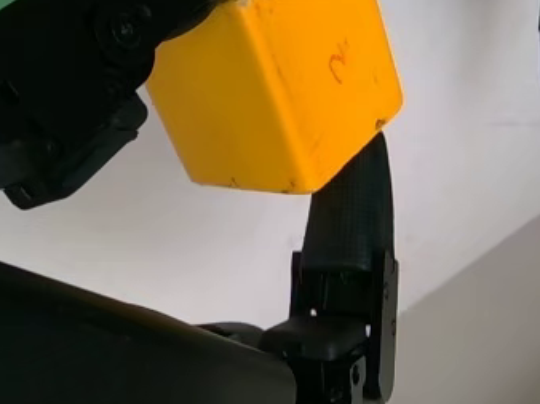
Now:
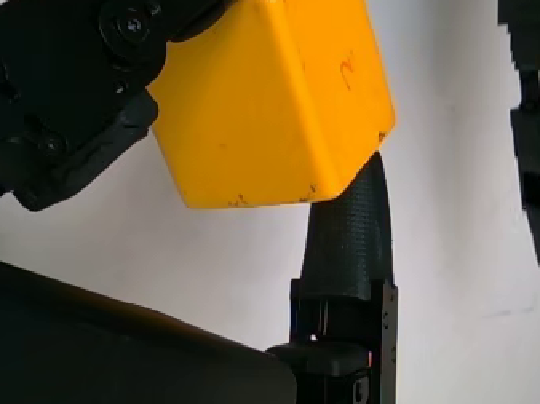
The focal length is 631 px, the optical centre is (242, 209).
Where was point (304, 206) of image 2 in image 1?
hidden
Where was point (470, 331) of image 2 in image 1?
[474, 135]
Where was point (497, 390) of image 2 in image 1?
[490, 192]
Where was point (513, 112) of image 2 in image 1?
out of view
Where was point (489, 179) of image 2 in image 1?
out of view
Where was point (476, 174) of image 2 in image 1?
out of view
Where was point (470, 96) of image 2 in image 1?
out of view
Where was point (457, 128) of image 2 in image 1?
out of view
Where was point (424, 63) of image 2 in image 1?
out of view
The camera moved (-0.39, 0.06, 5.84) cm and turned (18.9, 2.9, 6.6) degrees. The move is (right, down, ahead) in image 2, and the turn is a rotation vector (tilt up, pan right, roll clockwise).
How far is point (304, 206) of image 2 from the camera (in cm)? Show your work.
In image 1: hidden, so can't triangulate
Depth ≈ 33.0 cm
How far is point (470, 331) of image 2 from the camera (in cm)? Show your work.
In image 1: (474, 135)
Lens distortion: small
Corrected for the turn = (474, 135) rotated by (-18.9, -2.9, -6.6) degrees = (442, 320)
Shift in x = 442 − 470 = -28 px
Pixels from centre = 442 − 242 = 200 px
Depth = (focal length × move right − pixels from centre × move ahead) / shift = (631 × (-0.39) − 200 × 5.84) / (-28) = (-246.09 − 1168) / (-28) = -1414.09 / (-28) = 50.5 cm
